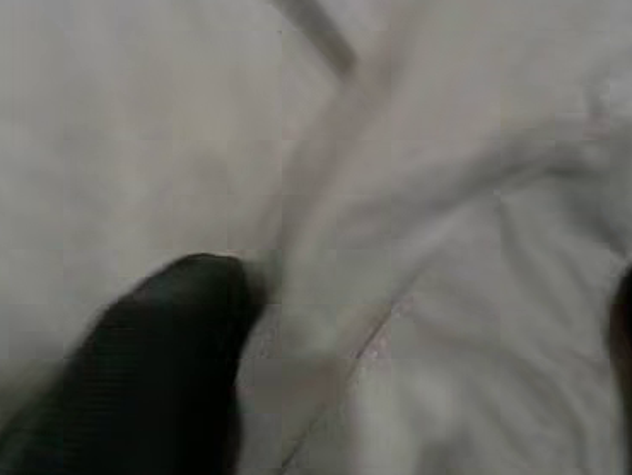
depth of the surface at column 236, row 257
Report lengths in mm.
97 mm
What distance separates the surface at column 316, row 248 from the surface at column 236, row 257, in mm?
12 mm
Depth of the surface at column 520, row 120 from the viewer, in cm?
9.5 cm
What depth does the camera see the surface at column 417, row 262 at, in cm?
9.3 cm
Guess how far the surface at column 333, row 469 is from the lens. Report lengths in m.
0.084 m
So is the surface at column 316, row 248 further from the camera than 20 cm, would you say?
no
